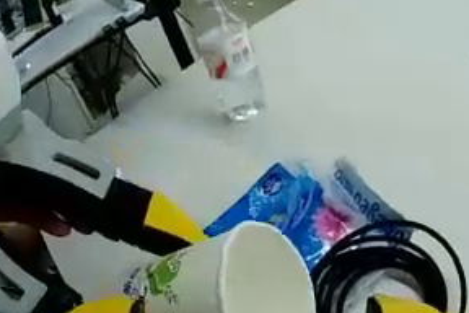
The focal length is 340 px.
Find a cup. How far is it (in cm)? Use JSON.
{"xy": [232, 307], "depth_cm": 10.6}
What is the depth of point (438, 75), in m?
0.39
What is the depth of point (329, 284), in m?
0.22
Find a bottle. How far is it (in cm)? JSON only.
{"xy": [223, 43], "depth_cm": 36.3}
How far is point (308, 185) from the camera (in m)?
0.26
